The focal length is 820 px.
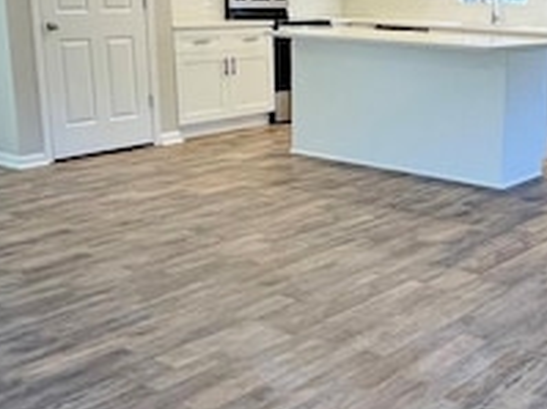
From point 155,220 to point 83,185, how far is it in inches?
40.9

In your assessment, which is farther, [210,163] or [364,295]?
[210,163]

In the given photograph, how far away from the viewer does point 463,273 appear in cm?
373

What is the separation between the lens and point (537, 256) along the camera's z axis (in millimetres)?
3894

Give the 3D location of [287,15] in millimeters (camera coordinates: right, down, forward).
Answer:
(164, -1834, 8010)

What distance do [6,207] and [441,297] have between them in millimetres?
2802

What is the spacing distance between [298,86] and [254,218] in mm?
1825

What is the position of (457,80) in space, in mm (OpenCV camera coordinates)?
(1203, -806, 5210)

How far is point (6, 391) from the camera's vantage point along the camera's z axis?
2905mm

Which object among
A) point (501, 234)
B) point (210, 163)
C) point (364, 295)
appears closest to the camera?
point (364, 295)

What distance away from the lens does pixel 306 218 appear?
4708 mm

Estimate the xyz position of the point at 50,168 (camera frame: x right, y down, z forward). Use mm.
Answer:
(-1473, -256, 6093)

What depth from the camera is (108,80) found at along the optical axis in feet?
21.3

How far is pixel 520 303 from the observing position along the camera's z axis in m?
3.34

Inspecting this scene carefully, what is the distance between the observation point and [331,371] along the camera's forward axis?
2877 millimetres

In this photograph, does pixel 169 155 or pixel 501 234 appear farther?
pixel 169 155

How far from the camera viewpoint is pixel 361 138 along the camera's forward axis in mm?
5926

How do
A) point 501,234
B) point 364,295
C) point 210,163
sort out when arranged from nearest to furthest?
point 364,295 → point 501,234 → point 210,163

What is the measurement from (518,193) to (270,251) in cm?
183

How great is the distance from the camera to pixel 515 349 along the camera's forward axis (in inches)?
116

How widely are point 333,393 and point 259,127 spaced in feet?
16.8

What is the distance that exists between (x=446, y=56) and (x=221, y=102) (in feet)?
8.50
